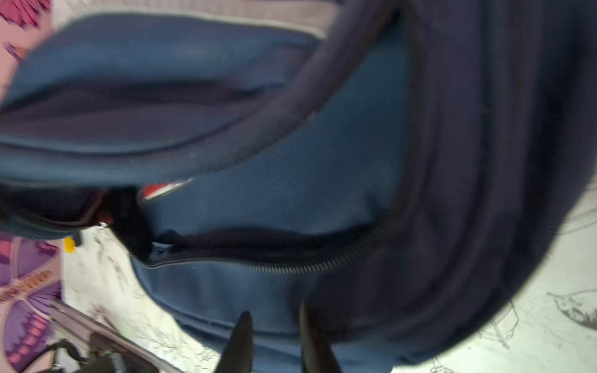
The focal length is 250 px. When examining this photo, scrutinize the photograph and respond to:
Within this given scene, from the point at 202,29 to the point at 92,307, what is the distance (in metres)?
0.596

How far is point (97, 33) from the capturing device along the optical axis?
61 millimetres

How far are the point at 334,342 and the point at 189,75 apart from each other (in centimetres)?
10.0

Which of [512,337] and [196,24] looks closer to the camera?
[196,24]

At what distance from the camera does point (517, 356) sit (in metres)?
0.179

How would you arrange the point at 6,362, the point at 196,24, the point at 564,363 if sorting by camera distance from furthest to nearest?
the point at 6,362, the point at 564,363, the point at 196,24

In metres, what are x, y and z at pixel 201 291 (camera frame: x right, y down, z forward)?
(-0.053, 0.053, 0.130)

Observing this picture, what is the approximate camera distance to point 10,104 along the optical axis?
0.219ft

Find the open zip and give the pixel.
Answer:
(272,264)

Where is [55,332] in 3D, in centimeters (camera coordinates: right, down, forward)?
(-56.8, 32.1, 52.8)

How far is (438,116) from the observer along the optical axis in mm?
75

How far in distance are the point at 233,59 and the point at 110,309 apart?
0.532 m

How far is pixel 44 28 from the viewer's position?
53.6cm

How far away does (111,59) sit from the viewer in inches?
2.46

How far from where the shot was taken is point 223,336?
0.126 metres

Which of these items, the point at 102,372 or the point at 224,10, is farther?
the point at 102,372

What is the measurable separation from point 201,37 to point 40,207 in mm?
107

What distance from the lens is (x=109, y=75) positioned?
0.211 feet
